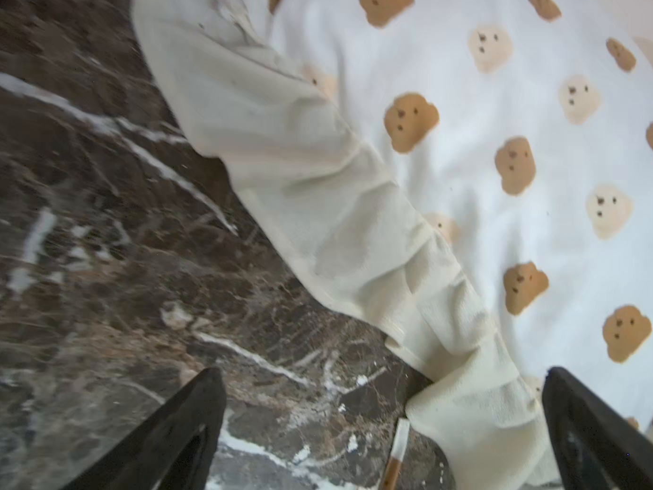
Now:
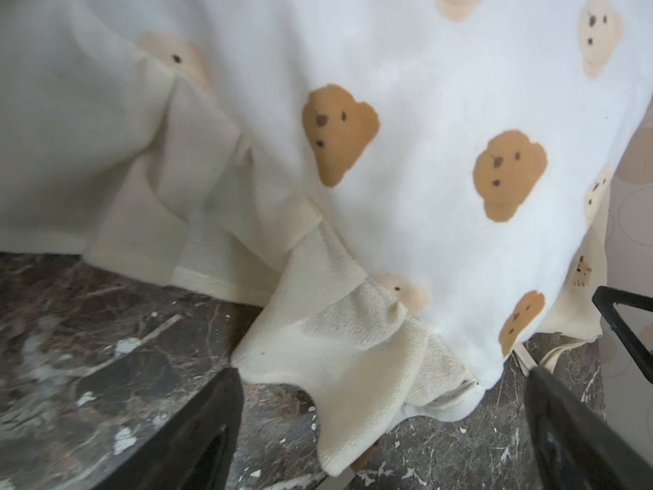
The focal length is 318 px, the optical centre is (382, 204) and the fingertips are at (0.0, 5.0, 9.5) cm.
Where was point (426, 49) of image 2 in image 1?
[583, 251]
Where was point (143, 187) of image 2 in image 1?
[406, 289]
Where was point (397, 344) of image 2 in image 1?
[528, 430]
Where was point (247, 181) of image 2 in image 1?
[455, 297]
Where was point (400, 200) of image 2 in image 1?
[554, 333]
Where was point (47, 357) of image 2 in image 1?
[331, 375]
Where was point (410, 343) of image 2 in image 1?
[538, 431]
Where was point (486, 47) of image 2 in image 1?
[618, 252]
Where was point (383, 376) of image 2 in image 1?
[515, 451]
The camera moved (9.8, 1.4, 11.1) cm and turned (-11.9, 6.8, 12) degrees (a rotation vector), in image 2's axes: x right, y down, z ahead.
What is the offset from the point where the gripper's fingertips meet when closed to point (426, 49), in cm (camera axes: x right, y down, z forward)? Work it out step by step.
In image 1: (583, 251)
Lens distortion: small
Corrected for the turn = (583, 251) rotated by (11.9, -6.8, -12) degrees = (533, 148)
Parallax in x = 533 - 426 = 107 px
Pixels from centre = 533 - 382 = 151 px
Depth = (focal length * move right - pixels from centre * move ahead) / parallax = (318 * 9.8 - 151 * 11.1) / 107 = (3116.4 - 1676.1) / 107 = 1440.3 / 107 = 13.5 cm
Right of the camera ≈ 1.9 cm
Down from the camera ≈ -6.2 cm
Offset = (right, down, depth) - fingertips = (1.9, -6.2, 13.5) - (0.0, 5.0, 9.5) = (1.9, -11.2, 4.0) cm
Between the fingers? no
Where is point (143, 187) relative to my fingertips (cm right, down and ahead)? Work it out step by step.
In image 1: (406, 289)
Lens distortion: small
Corrected for the turn = (406, 289) rotated by (11.9, -6.8, -12) degrees = (378, 219)
Parallax in x = 378 - 143 = 235 px
Pixels from centre = 378 - 382 = -4 px
Depth = (focal length * move right - pixels from centre * move ahead) / parallax = (318 * 9.8 - (-4) * 11.1) / 235 = (3116.4 - (-44.4)) / 235 = 3160.8 / 235 = 13.5 cm
Right of the camera = (x - centre x) * depth / focal length = (143 - 382) * 13.5 / 318 = -10.1 cm
Down from the camera = (y - centre y) * depth / focal length = (187 - 204) * 13.5 / 318 = -0.7 cm
Offset = (right, down, depth) - fingertips = (-10.1, -0.7, 13.5) - (0.0, 5.0, 9.5) = (-10.1, -5.7, 4.0) cm
Between the fingers? no
